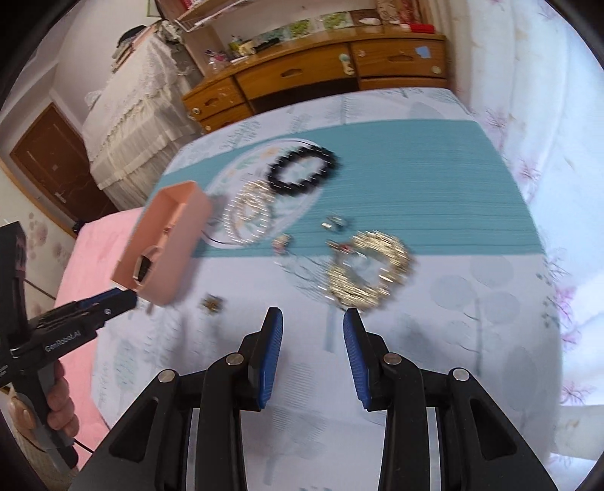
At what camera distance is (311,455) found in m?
0.134

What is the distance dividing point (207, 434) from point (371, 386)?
5.3 cm

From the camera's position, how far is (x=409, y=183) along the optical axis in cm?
22.5

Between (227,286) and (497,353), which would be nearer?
(497,353)

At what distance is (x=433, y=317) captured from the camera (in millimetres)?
159

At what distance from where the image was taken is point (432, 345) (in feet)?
0.490

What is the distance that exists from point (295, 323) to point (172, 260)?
0.176m

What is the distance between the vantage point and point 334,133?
0.310 meters

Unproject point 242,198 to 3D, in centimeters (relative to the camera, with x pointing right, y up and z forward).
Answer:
(-9.6, 8.4, 29.7)

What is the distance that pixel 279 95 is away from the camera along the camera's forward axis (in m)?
0.794

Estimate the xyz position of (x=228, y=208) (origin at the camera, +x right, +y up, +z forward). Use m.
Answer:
(-0.115, 0.071, 0.298)

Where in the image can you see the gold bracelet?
(368,270)

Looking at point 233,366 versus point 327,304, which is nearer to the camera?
point 233,366

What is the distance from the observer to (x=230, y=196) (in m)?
0.311

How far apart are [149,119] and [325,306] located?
135.0 cm

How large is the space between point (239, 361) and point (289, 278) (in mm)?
142

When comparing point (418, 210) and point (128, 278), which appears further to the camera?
point (128, 278)

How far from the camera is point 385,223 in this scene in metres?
0.212
